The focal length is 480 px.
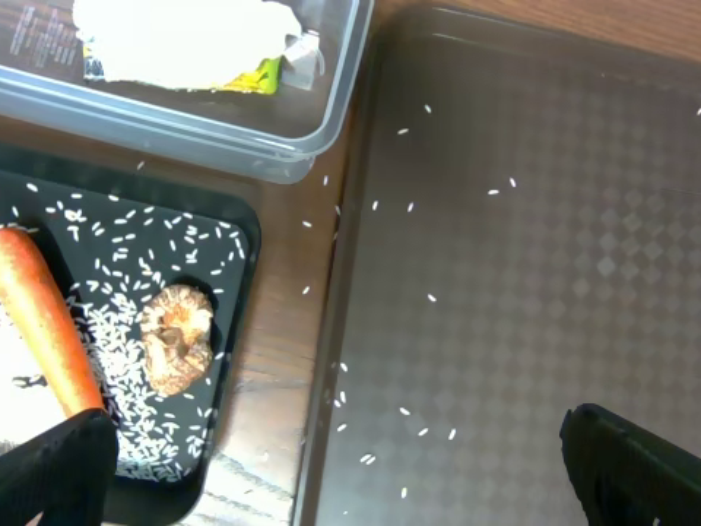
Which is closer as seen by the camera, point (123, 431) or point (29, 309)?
point (29, 309)

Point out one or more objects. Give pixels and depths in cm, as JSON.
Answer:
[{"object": "shallow black tray", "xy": [228, 238], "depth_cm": 30.4}, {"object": "small brown wrinkled food chunk", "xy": [175, 336], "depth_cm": 27.7}, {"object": "orange carrot", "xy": [37, 316], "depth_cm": 26.2}]

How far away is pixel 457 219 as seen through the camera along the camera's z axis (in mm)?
327

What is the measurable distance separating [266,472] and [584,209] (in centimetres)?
28.2

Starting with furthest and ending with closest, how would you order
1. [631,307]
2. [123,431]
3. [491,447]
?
1. [631,307]
2. [491,447]
3. [123,431]

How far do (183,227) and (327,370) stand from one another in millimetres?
130

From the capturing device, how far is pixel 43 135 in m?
0.296

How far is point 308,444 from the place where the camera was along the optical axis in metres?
0.298

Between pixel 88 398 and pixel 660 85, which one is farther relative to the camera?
pixel 660 85

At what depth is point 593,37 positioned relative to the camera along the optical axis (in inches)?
14.17

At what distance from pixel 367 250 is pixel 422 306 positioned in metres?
0.052

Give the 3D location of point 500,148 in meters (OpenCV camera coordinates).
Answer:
(0.106, -0.081, 0.337)

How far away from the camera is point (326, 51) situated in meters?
0.321

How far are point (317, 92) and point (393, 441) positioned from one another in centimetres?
23.6

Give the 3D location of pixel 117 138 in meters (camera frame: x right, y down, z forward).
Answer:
(-0.142, -0.076, 0.285)

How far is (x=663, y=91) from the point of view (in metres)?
0.360

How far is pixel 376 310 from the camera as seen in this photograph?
1.028ft

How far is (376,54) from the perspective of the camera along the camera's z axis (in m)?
0.331
